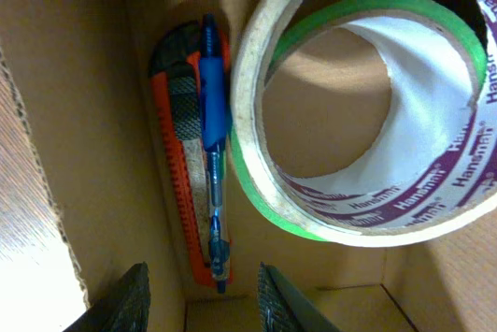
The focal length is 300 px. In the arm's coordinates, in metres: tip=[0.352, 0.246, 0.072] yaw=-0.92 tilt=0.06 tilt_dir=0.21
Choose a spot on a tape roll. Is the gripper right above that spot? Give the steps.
Tape roll: pixel (347, 215)
Spot straight below the gripper: (202, 189)
Error right in the picture ~ 0.050 m
Error up in the picture ~ 0.014 m, after correcting for the viewing angle (in raw pixels, the point is below the landing spot)
Picture right, in the arm's axes = (cos(yaw), sin(yaw)) = (cos(-0.92), sin(-0.92)) = (0.606, -0.796)
Picture up, in the arm's axes = (-sin(yaw), cos(yaw)) = (0.796, 0.606)
Move = error right * picture right + error up * picture up = 0.050 * (0.606, -0.796) + 0.014 * (0.796, 0.606) = (0.041, -0.031) m
Target = tip + move = (0.352, 0.246) + (0.041, -0.031) = (0.393, 0.215) m
Length of the move = sqrt(0.041**2 + (-0.031)**2) = 0.051 m
Lined up (within 0.02 m)? 0.051 >= 0.02, so no
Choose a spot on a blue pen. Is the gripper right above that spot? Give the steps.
Blue pen: pixel (212, 140)
Spot straight below the gripper: (202, 189)
Error right in the picture ~ 0.004 m
Error up in the picture ~ 0.028 m
Picture right, in the arm's axes = (cos(yaw), sin(yaw)) = (cos(-0.92), sin(-0.92)) = (0.606, -0.796)
Picture up, in the arm's axes = (-sin(yaw), cos(yaw)) = (0.796, 0.606)
Move = error right * picture right + error up * picture up = 0.004 * (0.606, -0.796) + 0.028 * (0.796, 0.606) = (0.025, 0.014) m
Target = tip + move = (0.352, 0.246) + (0.025, 0.014) = (0.377, 0.260) m
Length of the move = sqrt(0.025**2 + 0.014**2) = 0.029 m
Lined up (within 0.02 m)? 0.029 >= 0.02, so no
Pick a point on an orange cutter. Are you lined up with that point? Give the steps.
Orange cutter: pixel (180, 168)
Spot straight below the gripper: (202, 189)
Error right in the picture ~ -0.012 m
Error up in the picture ~ 0.011 m
Picture right, in the arm's axes = (cos(yaw), sin(yaw)) = (cos(-0.92), sin(-0.92)) = (0.606, -0.796)
Picture up, in the arm's axes = (-sin(yaw), cos(yaw)) = (0.796, 0.606)
Move = error right * picture right + error up * picture up = -0.012 * (0.606, -0.796) + 0.011 * (0.796, 0.606) = (0.001, 0.016) m
Target = tip + move = (0.352, 0.246) + (0.001, 0.016) = (0.353, 0.262) m
Length of the move = sqrt(0.001**2 + 0.016**2) = 0.016 m
Lined up (within 0.02 m)? 0.016 < 0.02, so yes
